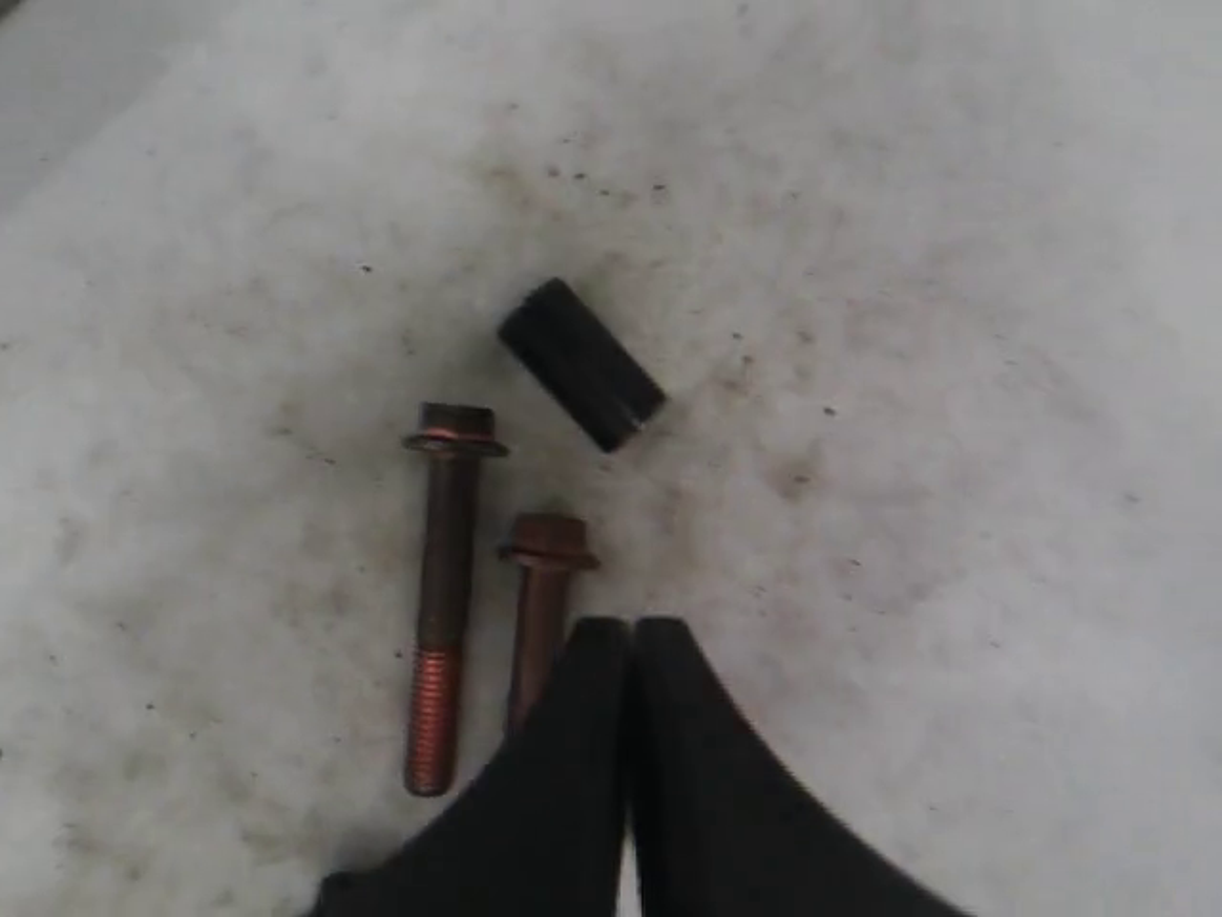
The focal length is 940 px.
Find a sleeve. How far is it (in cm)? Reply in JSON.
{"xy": [583, 365], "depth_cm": 18.6}
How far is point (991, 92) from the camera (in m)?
0.228
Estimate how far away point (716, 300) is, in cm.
20.9
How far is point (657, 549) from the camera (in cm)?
19.9
